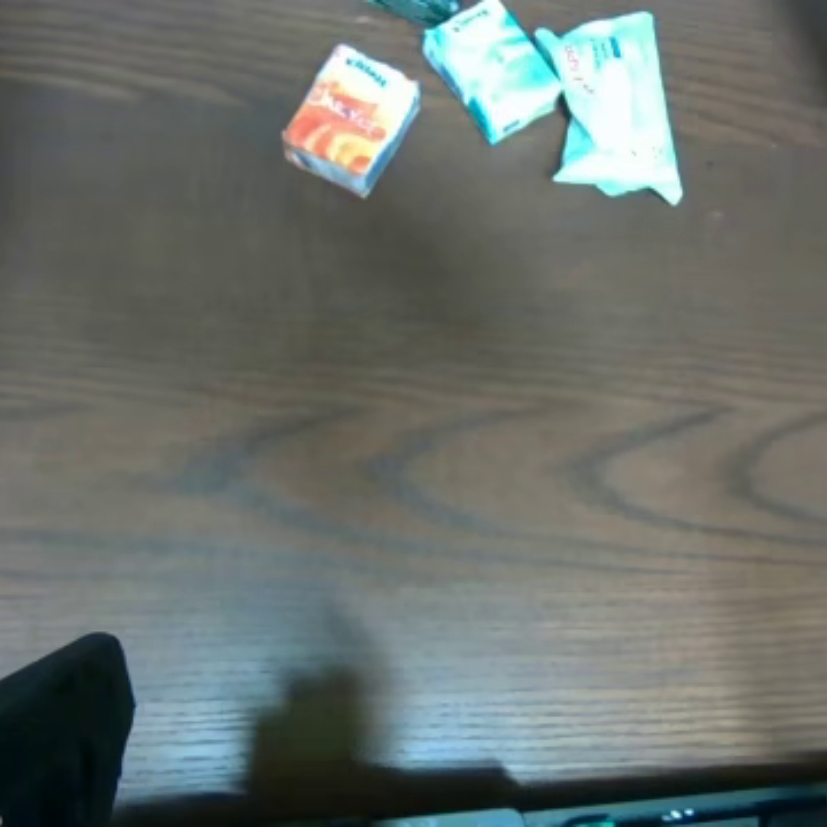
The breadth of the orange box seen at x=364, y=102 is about 0.056m.
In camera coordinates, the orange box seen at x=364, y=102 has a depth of 0.421m.
